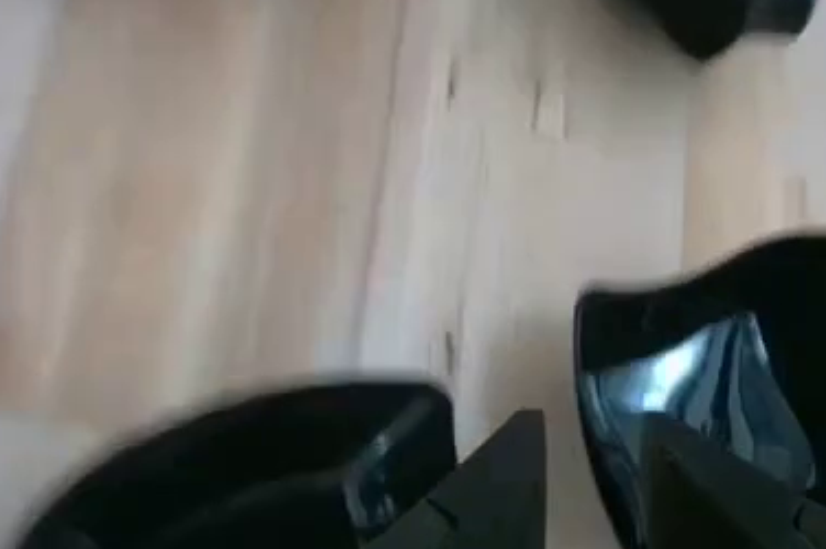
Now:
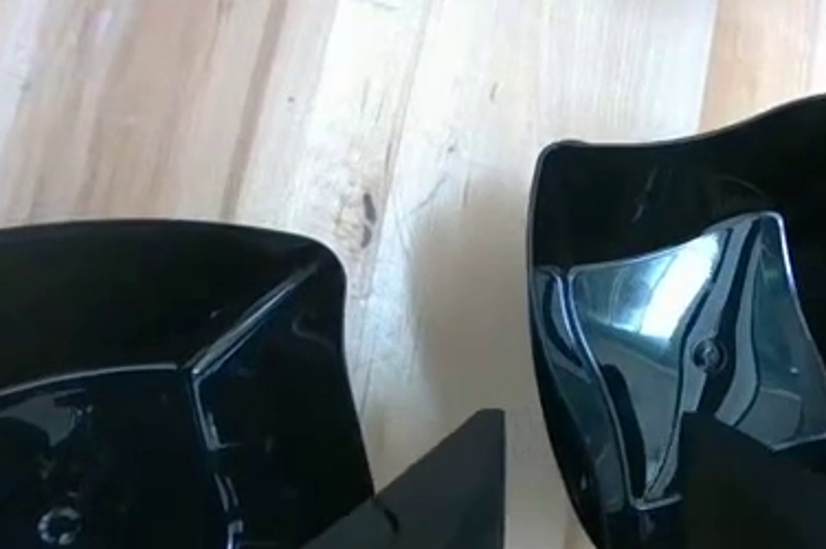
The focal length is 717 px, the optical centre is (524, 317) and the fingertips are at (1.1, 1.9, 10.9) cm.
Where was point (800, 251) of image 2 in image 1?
[771, 340]
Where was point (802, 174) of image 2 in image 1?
[763, 288]
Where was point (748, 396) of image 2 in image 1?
[748, 453]
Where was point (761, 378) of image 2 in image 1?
[756, 439]
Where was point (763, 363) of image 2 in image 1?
[755, 427]
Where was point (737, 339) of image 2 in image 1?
[729, 410]
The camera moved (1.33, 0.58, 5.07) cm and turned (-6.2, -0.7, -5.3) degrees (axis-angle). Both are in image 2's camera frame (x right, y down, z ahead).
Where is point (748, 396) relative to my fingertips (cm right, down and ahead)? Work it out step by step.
In image 1: (748, 453)
Lens distortion: small, but the parallax is too slight for a reliable depth
Estimated depth ≈ 13.1 cm
Right of the camera = (x - centre x) · depth / focal length = (748 - 524) · 13.1 / 717 = 4.1 cm
Down from the camera = (y - centre y) · depth / focal length = (396 - 317) · 13.1 / 717 = 1.4 cm
From the fingertips = (right, down, depth) - fingertips = (4.1, 1.4, 13.1) - (1.1, 1.9, 10.9) = (3.0, -0.5, 2.2) cm
Between the fingers? no
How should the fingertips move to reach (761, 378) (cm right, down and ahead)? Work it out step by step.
In image 1: (756, 439)
Lens distortion: small
Without the rotation = (756, 439) rotated by (6.2, 0.7, 5.3) degrees = (754, 382)
Disparity in x = 754 - 761 = -7 px, too small to triangulate
Estimated depth ≈ 13.1 cm
Right of the camera = (x - centre x) · depth / focal length = (761 - 524) · 13.1 / 717 = 4.3 cm
Down from the camera = (y - centre y) · depth / focal length = (378 - 317) · 13.1 / 717 = 1.1 cm
From the fingertips = (right, down, depth) - fingertips = (4.3, 1.1, 13.1) - (1.1, 1.9, 10.9) = (3.2, -0.8, 2.2) cm
Between the fingers? no
